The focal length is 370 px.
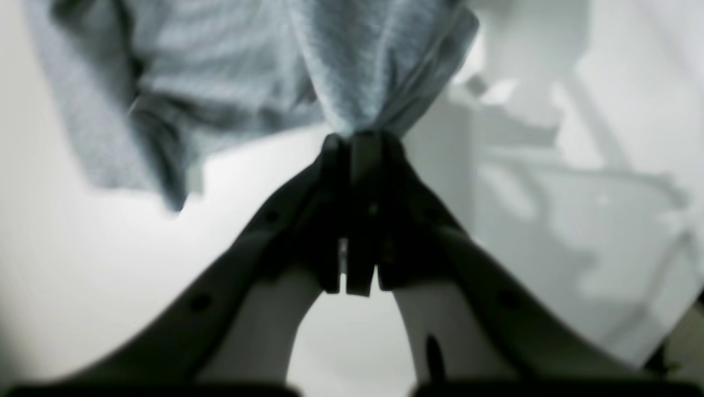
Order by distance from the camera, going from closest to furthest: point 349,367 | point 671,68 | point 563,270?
point 671,68
point 563,270
point 349,367

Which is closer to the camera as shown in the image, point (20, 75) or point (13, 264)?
point (20, 75)

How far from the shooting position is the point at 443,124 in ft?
0.622

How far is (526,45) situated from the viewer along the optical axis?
163 millimetres

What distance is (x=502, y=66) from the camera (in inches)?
6.65

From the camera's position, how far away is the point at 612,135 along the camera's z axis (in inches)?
6.74

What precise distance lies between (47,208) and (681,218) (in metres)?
0.442

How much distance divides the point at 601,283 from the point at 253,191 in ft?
0.712

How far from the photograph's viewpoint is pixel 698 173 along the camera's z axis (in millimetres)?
168

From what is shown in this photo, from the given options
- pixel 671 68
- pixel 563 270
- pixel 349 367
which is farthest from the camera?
pixel 349 367

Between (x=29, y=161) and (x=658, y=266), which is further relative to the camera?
(x=29, y=161)

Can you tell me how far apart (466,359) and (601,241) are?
17.5 centimetres

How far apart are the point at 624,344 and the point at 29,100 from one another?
0.428 m

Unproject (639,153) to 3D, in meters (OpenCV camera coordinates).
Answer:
(0.136, -0.021, 0.172)

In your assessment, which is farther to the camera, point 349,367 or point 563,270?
point 349,367

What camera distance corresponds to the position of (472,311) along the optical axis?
0.062 m

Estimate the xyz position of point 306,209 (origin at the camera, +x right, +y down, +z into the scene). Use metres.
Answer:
(-0.011, 0.003, 0.091)

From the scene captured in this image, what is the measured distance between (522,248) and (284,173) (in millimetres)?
148

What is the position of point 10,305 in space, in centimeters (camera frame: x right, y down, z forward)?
(-39.3, 12.3, 42.5)

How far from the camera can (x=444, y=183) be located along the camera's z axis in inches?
8.10

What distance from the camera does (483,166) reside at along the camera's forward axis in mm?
194

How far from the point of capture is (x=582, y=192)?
0.187m

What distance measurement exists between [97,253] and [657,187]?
0.406 meters
